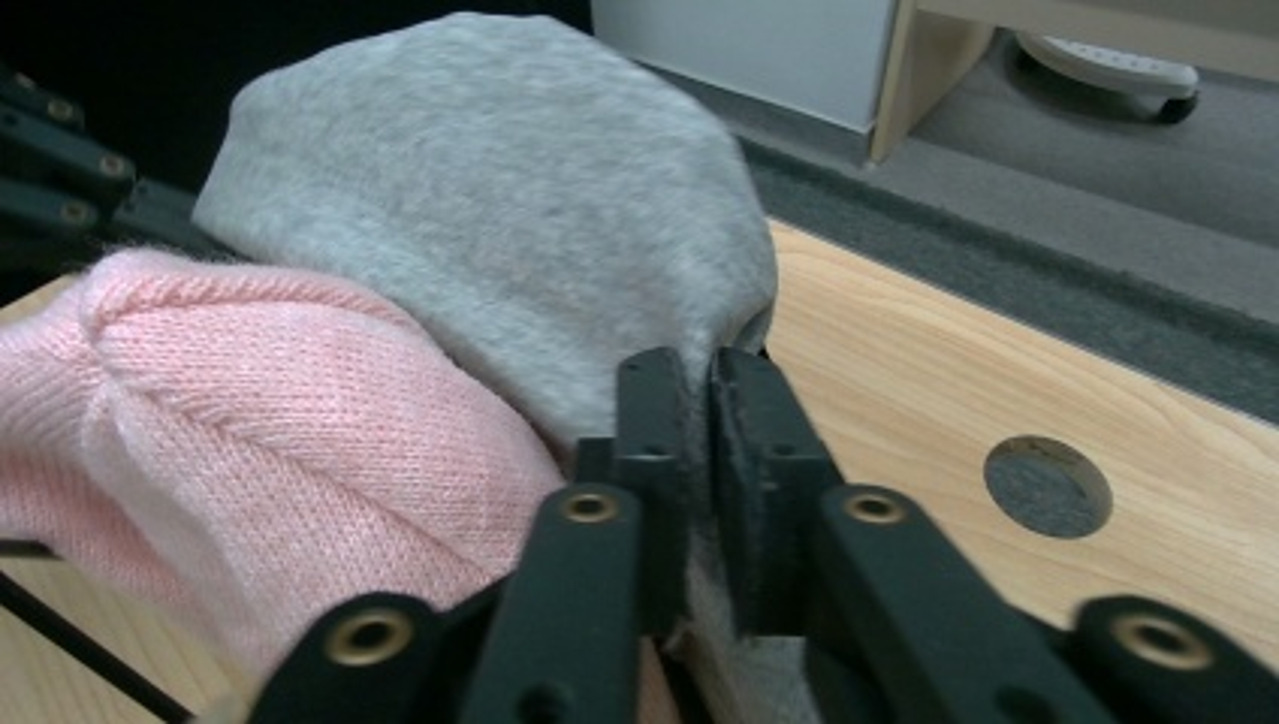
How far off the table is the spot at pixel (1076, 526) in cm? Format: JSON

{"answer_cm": 0.0}

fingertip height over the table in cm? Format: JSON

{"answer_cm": 17.3}

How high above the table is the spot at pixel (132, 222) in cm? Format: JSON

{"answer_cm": 16.7}

